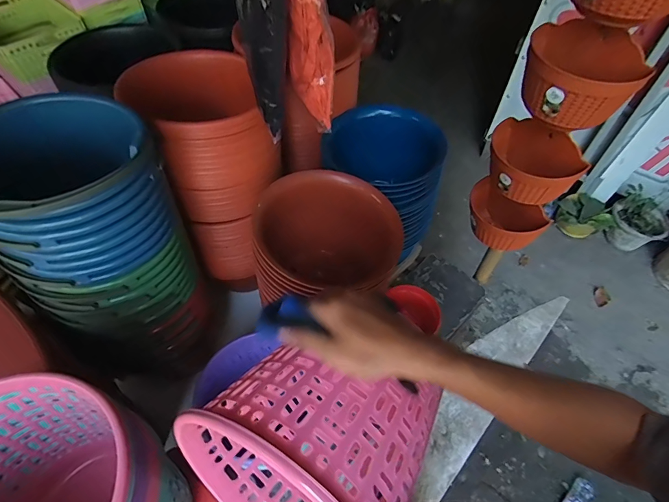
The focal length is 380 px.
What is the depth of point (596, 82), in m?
0.613
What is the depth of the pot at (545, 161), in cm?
84.2
